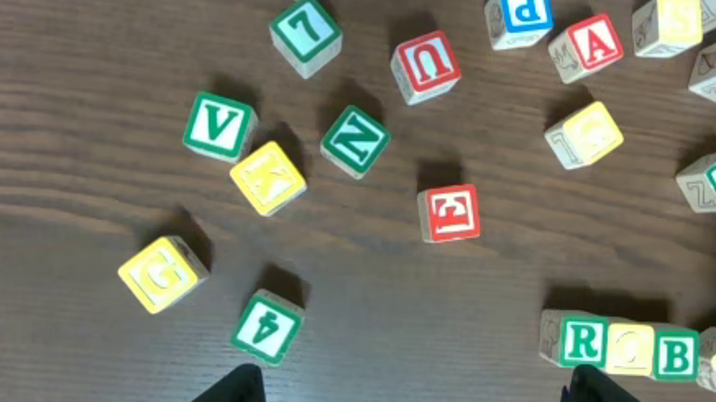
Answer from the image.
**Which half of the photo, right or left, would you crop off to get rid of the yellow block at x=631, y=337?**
Right.

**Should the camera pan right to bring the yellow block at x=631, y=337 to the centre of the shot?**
Yes.

